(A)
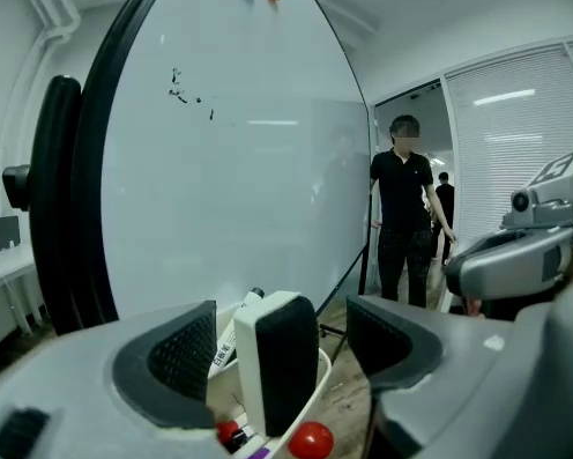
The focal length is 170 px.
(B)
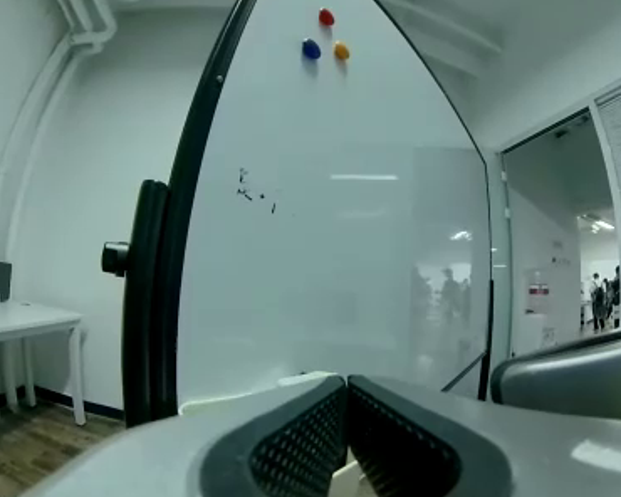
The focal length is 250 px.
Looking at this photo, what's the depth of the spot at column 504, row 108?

170.9 cm

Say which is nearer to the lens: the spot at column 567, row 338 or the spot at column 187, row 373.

The spot at column 187, row 373

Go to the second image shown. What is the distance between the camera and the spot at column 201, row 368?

18.8 cm

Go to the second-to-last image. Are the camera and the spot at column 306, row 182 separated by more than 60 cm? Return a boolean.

False

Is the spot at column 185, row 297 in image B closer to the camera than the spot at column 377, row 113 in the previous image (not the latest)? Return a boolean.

True

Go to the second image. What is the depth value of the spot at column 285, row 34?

25.9 cm

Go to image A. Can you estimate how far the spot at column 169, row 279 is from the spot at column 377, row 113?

255.6 cm

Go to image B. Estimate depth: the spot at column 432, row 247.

49.8 cm

